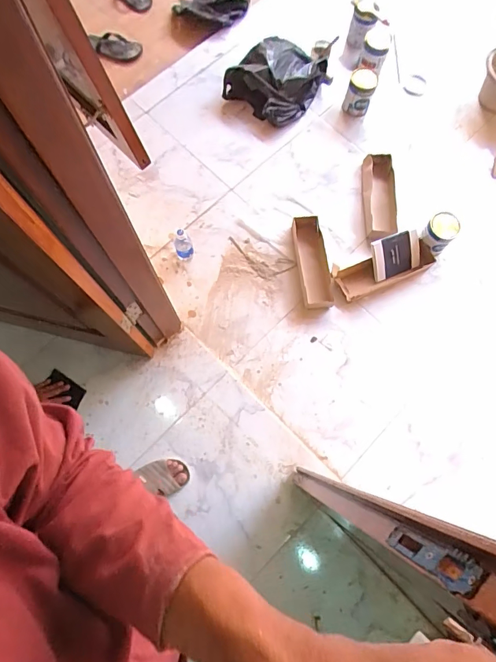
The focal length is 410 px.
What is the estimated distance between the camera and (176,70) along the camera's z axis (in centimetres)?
178.3

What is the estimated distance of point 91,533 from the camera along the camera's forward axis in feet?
0.859

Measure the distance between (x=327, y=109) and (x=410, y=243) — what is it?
779 mm

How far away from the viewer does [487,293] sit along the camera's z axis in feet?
5.034

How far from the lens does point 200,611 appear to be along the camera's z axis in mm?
214

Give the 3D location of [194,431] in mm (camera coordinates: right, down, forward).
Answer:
(-174, 328, 1350)

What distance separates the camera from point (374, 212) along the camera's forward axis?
164.2 centimetres

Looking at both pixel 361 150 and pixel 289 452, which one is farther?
pixel 361 150

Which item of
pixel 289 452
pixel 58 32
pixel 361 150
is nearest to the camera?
pixel 58 32

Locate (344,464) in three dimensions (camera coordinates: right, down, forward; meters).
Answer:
(0.317, 0.438, 1.357)

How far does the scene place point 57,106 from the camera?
1.785ft

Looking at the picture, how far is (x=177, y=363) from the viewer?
4.636 feet

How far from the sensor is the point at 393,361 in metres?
1.453

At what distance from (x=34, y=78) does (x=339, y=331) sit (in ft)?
3.753

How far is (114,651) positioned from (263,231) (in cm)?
141.7

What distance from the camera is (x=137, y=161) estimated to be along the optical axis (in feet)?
3.359

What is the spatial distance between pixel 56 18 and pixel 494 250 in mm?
1587

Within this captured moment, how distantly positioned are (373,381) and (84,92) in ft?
3.864

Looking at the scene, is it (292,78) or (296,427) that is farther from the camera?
(292,78)

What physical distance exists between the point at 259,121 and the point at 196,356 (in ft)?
3.451

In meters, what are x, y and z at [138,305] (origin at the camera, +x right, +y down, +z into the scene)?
(-0.293, -0.069, 1.111)

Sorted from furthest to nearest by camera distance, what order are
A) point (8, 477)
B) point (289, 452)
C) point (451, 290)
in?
point (451, 290)
point (289, 452)
point (8, 477)
